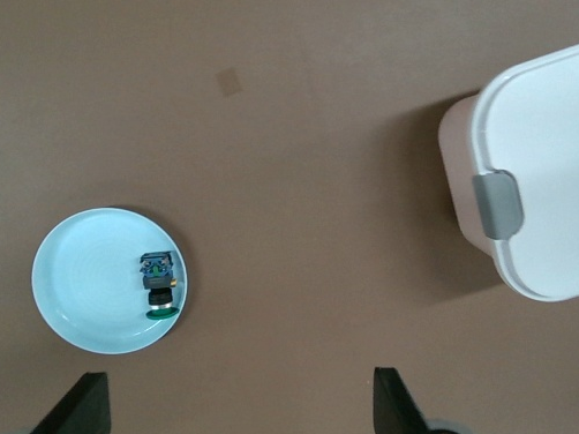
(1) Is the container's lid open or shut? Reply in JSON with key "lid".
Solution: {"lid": "shut"}
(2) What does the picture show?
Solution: A top-down view of a brown surface with a small blue, black and green component on a light blue plate, a white-lidded pink container to the right, and dark gripper fingers at the bottom edge.
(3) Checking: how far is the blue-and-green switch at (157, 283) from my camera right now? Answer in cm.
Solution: about 52.6cm
